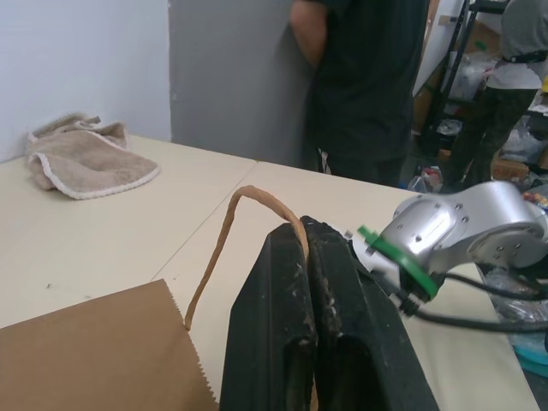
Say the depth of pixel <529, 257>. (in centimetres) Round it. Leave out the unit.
26

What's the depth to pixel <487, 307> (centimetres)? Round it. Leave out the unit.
37

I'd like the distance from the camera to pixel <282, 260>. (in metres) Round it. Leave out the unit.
0.07

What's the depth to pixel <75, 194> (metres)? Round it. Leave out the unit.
0.49

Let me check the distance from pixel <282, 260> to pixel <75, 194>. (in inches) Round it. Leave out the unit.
20

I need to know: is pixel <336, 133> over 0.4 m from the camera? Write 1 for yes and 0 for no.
1

